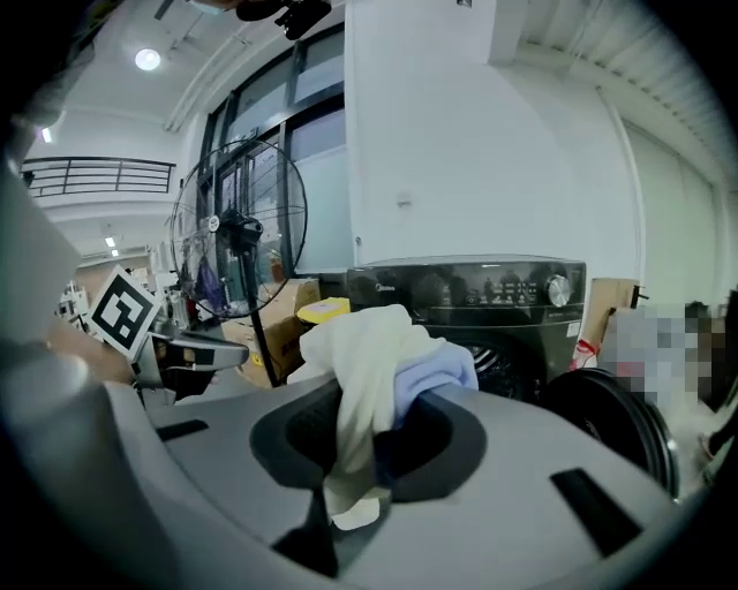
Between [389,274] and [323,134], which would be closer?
[389,274]

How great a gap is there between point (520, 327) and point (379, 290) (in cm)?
33.0

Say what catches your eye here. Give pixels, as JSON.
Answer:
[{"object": "white cloth", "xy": [359, 347]}]

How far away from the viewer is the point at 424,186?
0.988m

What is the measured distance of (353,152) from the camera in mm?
1064

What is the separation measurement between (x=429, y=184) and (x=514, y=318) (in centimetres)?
98.3

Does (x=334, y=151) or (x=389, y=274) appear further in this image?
(x=334, y=151)

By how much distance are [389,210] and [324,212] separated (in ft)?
2.721

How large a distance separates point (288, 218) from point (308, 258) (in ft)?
1.719

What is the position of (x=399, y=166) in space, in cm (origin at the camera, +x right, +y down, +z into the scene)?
(17.7, -81.1, 100.8)

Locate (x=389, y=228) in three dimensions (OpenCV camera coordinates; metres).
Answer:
(0.109, -0.403, 1.119)

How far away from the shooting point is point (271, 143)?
163.2 cm

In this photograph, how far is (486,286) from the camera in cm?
32.1

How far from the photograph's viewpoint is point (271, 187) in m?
1.775

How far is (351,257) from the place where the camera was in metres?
1.636

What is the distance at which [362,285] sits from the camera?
0.431 metres

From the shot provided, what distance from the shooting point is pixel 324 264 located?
1.760 m

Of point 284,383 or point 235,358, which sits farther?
point 284,383
